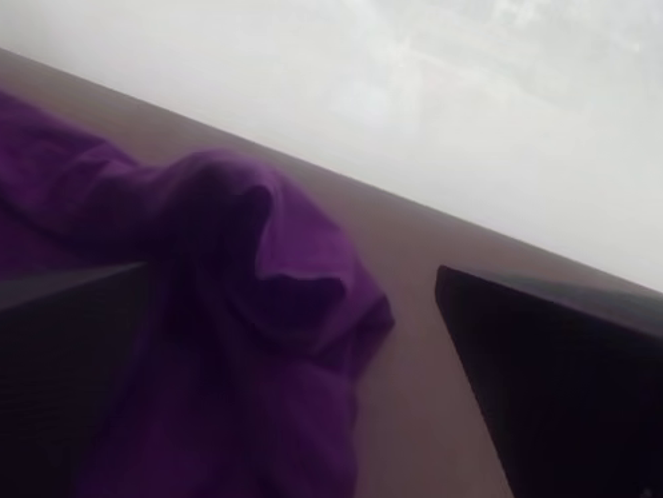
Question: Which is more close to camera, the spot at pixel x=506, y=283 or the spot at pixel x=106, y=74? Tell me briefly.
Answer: The spot at pixel x=506, y=283 sits closer.

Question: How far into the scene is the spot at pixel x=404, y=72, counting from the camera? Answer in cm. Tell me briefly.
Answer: I'd estimate 35.1 cm.

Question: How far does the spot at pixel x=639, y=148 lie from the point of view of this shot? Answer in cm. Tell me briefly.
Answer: The camera is 34.7 cm from the spot at pixel x=639, y=148.

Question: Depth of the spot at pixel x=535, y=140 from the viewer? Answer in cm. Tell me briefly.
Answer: It's roughly 33.4 cm from the lens.

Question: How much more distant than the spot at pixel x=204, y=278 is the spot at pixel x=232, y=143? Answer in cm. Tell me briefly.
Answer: My estimate is 9.2 cm.

